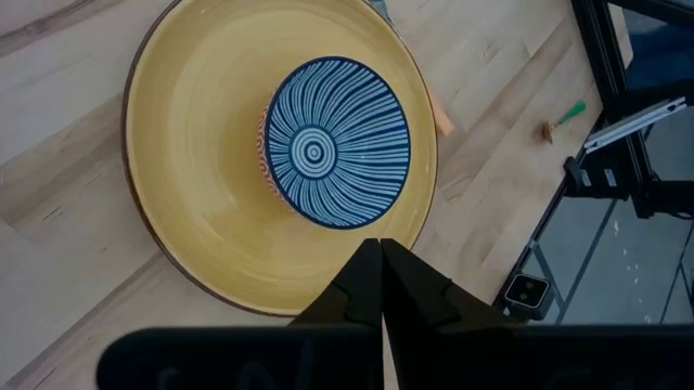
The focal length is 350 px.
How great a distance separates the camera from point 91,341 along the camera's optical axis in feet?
0.71

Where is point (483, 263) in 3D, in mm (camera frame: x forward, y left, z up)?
(447, -171, -84)

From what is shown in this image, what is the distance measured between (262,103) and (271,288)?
0.475 feet

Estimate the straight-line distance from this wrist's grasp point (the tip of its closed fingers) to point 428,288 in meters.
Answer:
0.04

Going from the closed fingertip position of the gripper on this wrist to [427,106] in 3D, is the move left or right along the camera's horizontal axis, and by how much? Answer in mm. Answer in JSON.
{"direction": "right", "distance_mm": 68}

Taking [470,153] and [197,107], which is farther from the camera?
[470,153]

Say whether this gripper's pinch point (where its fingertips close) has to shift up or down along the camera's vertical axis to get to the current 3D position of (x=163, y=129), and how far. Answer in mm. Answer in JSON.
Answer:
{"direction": "up", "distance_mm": 64}

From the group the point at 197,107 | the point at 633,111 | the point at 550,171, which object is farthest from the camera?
the point at 633,111

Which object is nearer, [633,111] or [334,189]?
[334,189]

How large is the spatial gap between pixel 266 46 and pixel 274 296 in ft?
0.64

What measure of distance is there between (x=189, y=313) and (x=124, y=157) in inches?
4.54

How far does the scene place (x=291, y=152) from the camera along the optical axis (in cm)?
27.9

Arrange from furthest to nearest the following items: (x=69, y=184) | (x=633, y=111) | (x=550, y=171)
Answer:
(x=633, y=111) > (x=550, y=171) > (x=69, y=184)

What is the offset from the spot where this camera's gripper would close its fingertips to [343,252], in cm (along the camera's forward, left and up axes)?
(20.7, 1.6, -3.0)

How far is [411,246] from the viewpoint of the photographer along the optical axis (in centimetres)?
34.2

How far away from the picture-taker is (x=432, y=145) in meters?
0.36

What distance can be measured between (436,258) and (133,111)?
319 millimetres

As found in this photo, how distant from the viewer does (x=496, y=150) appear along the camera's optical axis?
46.2 centimetres

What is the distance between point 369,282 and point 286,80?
0.18 metres

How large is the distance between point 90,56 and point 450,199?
0.35 meters

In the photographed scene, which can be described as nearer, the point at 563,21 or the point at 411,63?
the point at 411,63

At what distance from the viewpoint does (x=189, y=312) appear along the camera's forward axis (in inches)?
9.75

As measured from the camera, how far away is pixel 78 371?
0.21 metres

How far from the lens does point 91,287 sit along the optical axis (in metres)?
0.21

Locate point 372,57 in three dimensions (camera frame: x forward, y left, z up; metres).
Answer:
(0.328, -0.022, 0.131)

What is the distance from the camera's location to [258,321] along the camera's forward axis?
277mm

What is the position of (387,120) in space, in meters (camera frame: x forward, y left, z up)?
(0.281, -0.031, 0.062)
